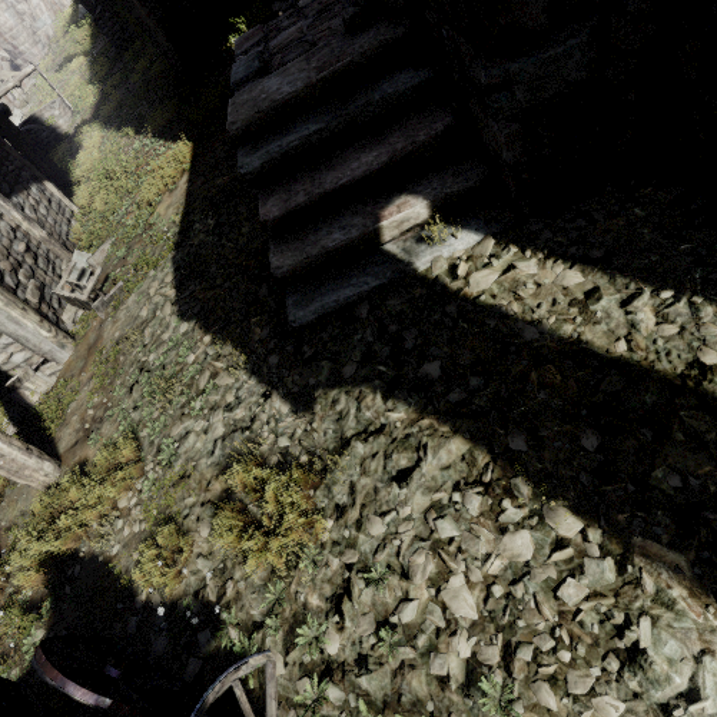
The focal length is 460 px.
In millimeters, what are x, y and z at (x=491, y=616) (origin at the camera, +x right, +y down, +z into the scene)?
(791, 1554, 2966)

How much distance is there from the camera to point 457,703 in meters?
2.85

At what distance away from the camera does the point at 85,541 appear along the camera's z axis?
15.8 feet

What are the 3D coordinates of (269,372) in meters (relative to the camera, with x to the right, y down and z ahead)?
(-0.94, 0.14, 4.70)

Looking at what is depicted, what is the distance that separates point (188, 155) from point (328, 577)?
7.69 metres

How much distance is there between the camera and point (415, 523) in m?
3.41

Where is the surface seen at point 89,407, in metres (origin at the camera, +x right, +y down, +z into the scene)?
(-3.63, 0.65, 5.93)

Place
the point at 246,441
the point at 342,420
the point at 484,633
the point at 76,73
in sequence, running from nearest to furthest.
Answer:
the point at 484,633 < the point at 342,420 < the point at 246,441 < the point at 76,73

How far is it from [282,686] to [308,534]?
0.98m

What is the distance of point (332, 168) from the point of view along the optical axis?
15.8 ft

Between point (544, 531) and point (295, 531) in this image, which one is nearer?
point (544, 531)

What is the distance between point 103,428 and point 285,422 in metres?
2.87

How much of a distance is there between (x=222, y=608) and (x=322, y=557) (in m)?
0.93

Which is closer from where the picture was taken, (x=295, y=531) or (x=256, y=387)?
(x=295, y=531)

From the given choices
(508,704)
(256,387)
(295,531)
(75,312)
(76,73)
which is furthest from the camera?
(76,73)

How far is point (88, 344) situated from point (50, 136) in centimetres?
1240

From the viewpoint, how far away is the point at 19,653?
4493 mm

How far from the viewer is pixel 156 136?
31.4 feet

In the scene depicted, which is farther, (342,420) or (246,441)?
(246,441)

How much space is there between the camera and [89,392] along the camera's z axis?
19.9 ft

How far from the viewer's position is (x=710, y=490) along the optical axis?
2801mm

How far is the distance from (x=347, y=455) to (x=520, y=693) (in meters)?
1.82

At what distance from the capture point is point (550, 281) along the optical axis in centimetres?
381
